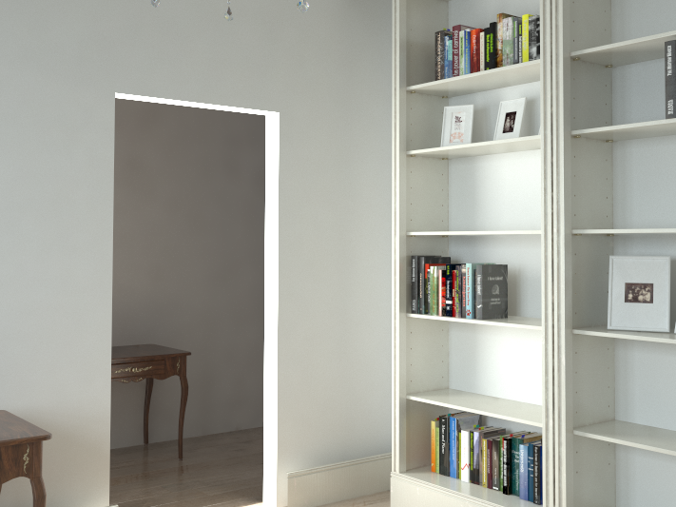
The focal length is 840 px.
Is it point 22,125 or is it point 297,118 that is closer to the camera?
point 22,125

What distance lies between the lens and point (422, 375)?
4380mm

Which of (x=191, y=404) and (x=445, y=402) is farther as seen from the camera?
(x=191, y=404)

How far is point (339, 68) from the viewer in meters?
4.53

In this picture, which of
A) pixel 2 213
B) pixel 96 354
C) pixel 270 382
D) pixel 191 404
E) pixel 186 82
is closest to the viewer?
pixel 2 213

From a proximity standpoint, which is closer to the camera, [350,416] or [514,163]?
[514,163]

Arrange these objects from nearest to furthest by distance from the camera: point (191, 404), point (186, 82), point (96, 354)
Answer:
point (96, 354) → point (186, 82) → point (191, 404)

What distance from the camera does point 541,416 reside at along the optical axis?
3801mm

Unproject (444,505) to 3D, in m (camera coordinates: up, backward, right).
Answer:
(-1.17, -4.00, 0.49)

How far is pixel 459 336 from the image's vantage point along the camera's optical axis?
14.6ft

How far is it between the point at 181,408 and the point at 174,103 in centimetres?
207

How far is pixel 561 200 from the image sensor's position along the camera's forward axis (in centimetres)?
349

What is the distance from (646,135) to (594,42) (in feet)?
1.54

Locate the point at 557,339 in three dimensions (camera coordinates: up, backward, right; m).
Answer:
(-0.35, -3.52, 0.90)

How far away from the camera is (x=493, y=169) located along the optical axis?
4.26 m

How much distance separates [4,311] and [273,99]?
1684mm

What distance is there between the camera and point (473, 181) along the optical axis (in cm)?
436

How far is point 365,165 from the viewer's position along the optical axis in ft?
15.3

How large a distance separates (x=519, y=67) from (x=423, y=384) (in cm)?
167

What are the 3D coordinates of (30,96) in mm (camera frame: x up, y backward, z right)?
(660, -3468, -1294)

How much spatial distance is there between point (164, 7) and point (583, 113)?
1949 mm

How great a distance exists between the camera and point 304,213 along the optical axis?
4.39m

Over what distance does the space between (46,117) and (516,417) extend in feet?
7.92
